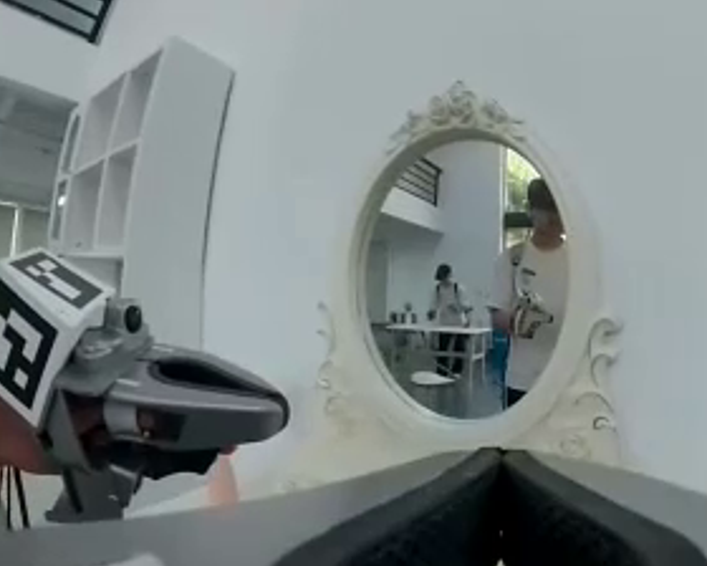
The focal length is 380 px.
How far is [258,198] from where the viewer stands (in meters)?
1.085

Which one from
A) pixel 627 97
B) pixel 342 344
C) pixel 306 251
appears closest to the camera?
pixel 627 97

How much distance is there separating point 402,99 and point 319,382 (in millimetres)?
656

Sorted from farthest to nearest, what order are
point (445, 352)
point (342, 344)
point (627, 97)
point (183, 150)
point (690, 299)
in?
point (183, 150) → point (342, 344) → point (445, 352) → point (627, 97) → point (690, 299)

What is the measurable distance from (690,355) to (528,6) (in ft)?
2.507

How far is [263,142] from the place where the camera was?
1091 mm

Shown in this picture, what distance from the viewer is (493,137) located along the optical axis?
648 millimetres

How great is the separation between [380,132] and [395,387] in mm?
556

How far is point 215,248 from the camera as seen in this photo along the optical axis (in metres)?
1.204

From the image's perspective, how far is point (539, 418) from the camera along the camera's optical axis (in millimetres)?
573

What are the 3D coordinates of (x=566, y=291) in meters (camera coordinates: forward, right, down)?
(0.566, 0.350, 0.017)

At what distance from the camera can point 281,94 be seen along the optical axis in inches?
41.79

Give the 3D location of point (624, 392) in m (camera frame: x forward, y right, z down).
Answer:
(0.507, 0.433, 0.193)

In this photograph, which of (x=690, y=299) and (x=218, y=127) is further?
(x=218, y=127)

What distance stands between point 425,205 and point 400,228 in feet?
0.245

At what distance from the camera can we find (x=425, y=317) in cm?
77.5

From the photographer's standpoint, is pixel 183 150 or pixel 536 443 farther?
pixel 183 150

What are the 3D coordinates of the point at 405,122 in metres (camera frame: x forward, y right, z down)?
(0.747, 0.091, -0.326)

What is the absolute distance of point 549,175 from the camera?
0.570 metres

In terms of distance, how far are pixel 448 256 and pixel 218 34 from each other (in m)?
1.290

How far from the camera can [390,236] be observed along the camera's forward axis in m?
0.830

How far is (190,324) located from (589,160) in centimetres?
117.5

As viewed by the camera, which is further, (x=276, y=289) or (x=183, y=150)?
(x=183, y=150)
